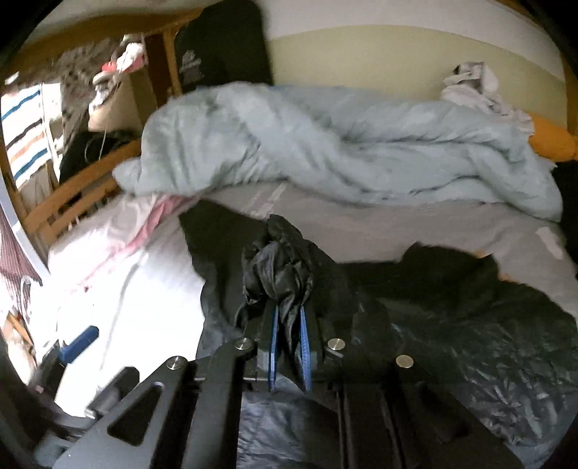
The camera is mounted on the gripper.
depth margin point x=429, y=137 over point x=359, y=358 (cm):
32.9
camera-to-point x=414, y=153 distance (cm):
43.1
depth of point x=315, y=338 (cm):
8.3
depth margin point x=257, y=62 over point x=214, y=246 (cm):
27.8
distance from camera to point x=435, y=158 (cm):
41.4
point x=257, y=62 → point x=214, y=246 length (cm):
80.2
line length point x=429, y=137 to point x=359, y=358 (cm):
53.6
